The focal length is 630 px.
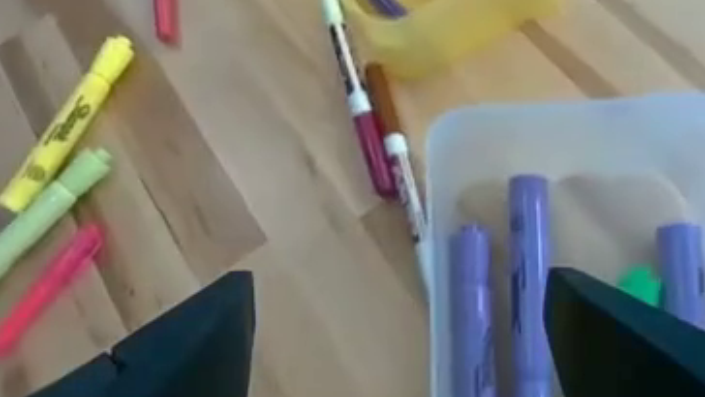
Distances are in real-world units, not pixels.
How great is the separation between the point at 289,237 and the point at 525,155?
0.413ft

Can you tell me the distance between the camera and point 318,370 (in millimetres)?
299

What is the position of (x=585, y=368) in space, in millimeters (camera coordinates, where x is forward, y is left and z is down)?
(91, -34, 25)

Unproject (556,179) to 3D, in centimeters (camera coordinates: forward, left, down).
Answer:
(30.8, -10.0, -1.0)

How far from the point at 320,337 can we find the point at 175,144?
0.464 ft

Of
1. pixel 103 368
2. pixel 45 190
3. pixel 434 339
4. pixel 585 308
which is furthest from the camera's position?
pixel 45 190

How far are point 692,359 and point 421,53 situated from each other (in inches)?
10.32

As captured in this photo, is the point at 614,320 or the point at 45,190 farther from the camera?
the point at 45,190

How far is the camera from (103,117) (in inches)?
14.79

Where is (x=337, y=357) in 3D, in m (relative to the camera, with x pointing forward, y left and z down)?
(0.299, 0.007, 0.075)

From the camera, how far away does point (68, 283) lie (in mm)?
340

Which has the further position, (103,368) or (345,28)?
(345,28)

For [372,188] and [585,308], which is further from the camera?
[372,188]

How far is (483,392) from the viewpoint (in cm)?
26.6

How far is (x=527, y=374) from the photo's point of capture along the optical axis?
0.267m

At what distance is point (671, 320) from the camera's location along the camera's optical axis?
0.272 ft

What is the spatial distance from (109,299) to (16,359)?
58 millimetres

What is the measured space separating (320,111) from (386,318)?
120 mm

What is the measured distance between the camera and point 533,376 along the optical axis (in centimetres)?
26.6

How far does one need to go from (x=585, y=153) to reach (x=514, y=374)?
11.4 cm

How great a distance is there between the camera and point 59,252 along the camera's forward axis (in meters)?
0.347

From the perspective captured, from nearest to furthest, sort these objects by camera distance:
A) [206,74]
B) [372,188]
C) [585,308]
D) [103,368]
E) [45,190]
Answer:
1. [103,368]
2. [585,308]
3. [372,188]
4. [45,190]
5. [206,74]

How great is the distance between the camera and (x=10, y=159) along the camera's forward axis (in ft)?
1.238
